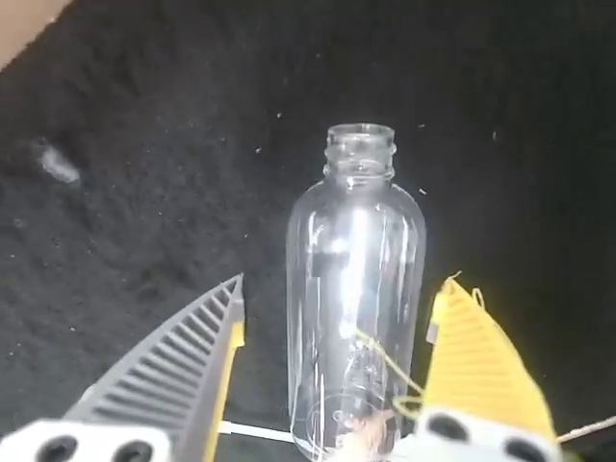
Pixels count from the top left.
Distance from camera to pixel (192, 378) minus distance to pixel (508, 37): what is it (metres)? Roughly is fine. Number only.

-0.06

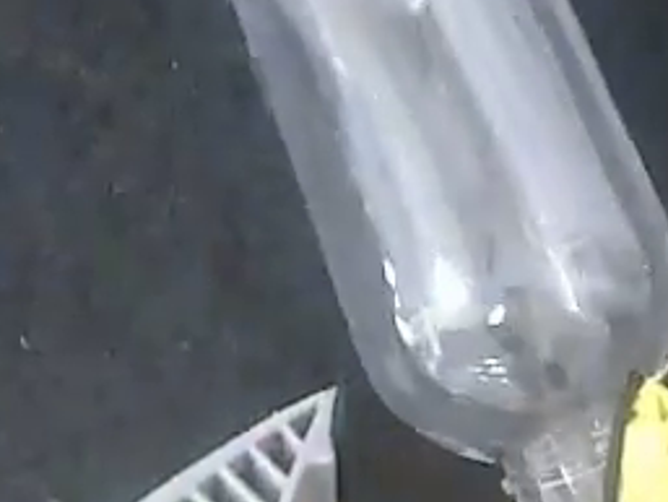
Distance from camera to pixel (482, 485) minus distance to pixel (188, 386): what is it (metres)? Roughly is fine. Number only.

-0.03

